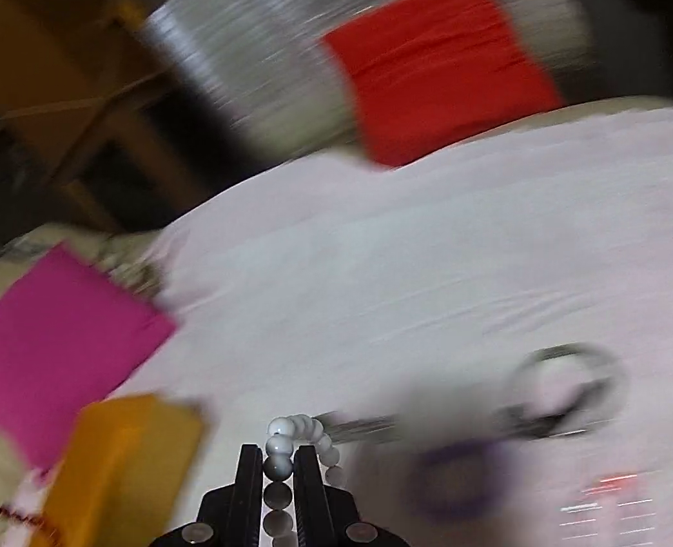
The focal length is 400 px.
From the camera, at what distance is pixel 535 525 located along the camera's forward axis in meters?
0.15

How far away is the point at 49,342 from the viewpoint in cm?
55.8

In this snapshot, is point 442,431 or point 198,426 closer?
point 442,431

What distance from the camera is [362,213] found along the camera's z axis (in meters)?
0.54

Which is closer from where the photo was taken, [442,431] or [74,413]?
[442,431]

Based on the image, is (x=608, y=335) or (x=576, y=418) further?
(x=608, y=335)

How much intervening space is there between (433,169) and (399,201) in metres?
0.08

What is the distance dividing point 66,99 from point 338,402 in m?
1.07

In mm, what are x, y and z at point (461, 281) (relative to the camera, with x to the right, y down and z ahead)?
(108, 4, 329)

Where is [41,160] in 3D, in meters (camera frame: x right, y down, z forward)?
(-0.885, -0.410, 0.958)

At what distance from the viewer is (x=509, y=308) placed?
27.7cm

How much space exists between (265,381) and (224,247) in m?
0.37

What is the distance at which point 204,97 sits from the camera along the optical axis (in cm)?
100.4

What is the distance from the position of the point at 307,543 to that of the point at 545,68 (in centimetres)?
82.1

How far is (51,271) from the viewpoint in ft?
2.13

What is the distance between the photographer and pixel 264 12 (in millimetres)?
823

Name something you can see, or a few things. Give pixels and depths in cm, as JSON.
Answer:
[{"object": "orange box", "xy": [131, 466], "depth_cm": 26.8}]

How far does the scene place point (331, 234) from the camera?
0.54 metres
